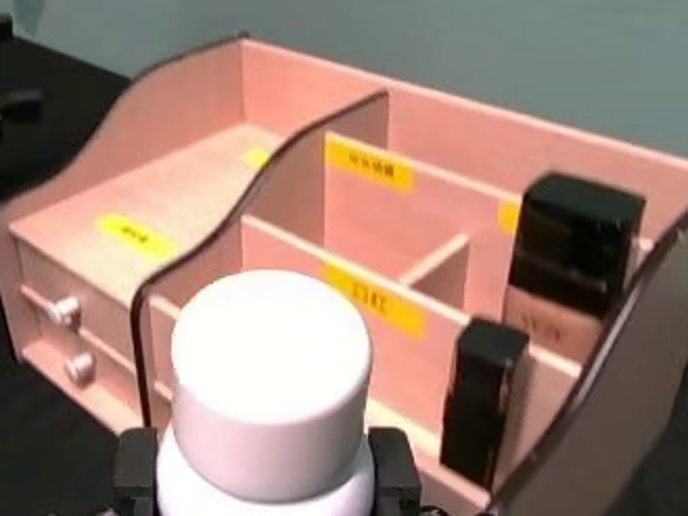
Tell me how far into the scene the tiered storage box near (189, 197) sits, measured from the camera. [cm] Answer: 42.7
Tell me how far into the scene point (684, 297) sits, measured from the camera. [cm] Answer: 34.2
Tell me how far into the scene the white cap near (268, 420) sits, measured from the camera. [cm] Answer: 12.6
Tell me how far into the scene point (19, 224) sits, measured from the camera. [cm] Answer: 39.8
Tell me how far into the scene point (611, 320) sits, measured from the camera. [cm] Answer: 28.5
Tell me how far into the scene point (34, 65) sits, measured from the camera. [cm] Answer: 82.4
